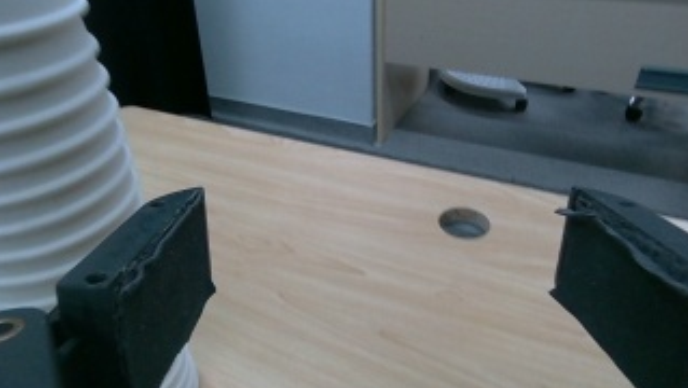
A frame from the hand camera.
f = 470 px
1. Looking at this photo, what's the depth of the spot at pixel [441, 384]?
32.0 centimetres
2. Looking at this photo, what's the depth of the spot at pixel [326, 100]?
183.6 centimetres
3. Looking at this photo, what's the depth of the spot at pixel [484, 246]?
43.1 centimetres
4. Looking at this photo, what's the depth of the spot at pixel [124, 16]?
152.5 centimetres
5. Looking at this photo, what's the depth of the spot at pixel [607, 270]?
8.3 centimetres
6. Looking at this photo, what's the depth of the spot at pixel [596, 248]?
8.6 centimetres
